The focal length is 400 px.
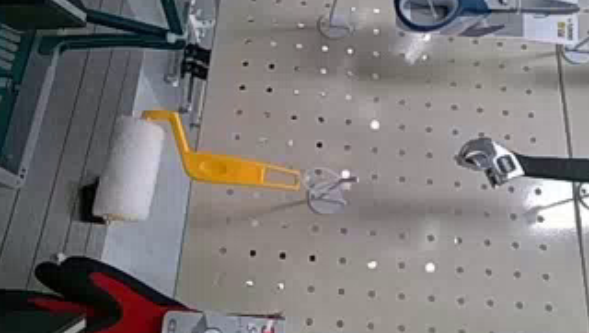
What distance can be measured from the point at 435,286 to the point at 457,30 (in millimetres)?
245

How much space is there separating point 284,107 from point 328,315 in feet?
0.701

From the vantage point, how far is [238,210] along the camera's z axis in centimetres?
39.0

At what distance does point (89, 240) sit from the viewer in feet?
2.506

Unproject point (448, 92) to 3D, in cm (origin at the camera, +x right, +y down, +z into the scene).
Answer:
(16.9, -8.1, 44.5)

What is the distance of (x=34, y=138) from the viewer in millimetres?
312

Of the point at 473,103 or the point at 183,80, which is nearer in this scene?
the point at 473,103

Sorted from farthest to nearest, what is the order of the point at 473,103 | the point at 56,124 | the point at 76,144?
the point at 76,144 > the point at 56,124 > the point at 473,103

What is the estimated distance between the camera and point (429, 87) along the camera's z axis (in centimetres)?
44.5

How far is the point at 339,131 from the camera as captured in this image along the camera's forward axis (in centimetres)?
42.2

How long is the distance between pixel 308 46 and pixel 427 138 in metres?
0.165

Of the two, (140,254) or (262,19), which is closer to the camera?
(262,19)

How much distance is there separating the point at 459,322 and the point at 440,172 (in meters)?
0.148

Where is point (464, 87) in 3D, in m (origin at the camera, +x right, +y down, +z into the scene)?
(0.188, -0.088, 0.448)

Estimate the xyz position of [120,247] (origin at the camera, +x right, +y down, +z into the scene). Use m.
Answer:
(-0.571, 0.267, 1.281)

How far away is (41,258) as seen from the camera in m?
0.605

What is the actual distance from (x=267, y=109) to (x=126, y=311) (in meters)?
0.241

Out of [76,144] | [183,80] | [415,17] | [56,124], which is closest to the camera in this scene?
[415,17]

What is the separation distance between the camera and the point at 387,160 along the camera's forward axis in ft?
1.367

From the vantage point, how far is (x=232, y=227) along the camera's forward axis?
1.262 ft

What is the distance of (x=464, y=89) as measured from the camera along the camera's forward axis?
0.448 meters

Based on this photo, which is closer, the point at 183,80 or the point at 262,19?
the point at 262,19

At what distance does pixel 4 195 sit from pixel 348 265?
46.1cm
